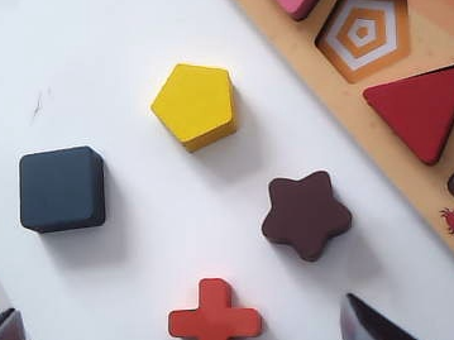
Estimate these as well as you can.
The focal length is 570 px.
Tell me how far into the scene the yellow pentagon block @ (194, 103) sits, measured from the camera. around 24.3 centimeters
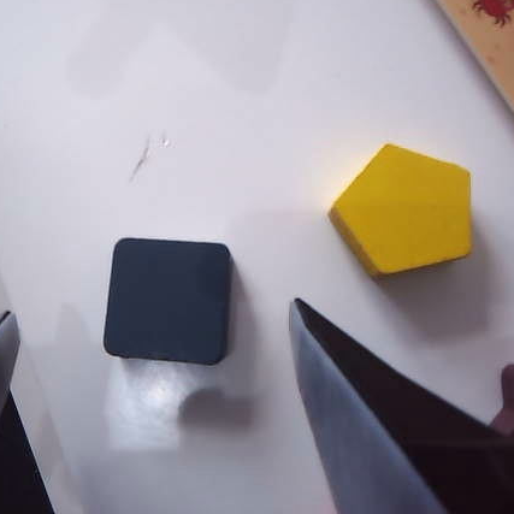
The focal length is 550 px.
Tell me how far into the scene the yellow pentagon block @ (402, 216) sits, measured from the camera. around 14.7 centimeters
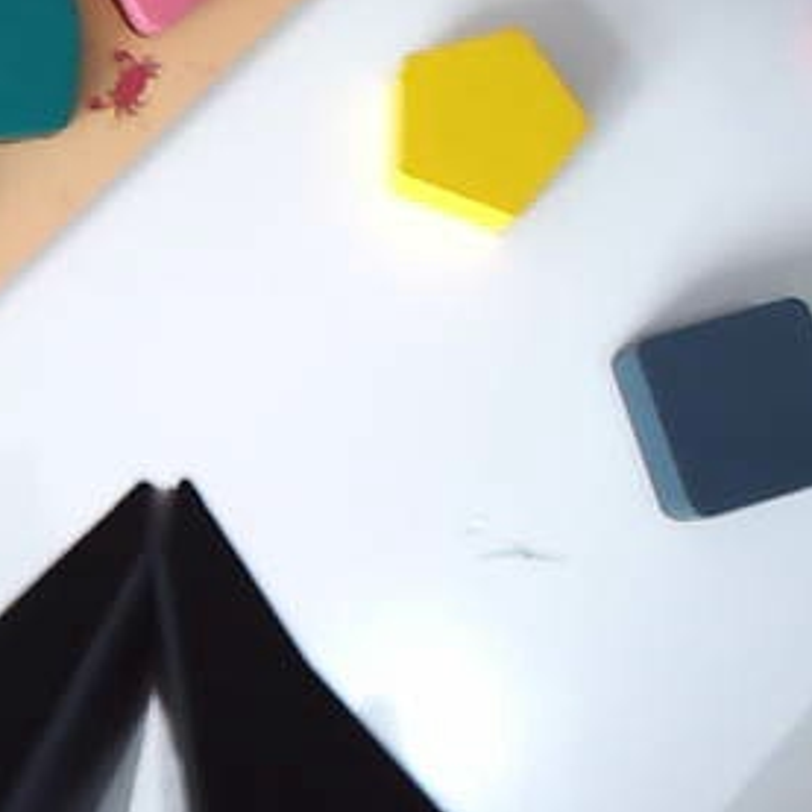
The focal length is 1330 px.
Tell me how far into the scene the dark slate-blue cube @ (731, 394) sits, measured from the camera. around 24.9 centimeters
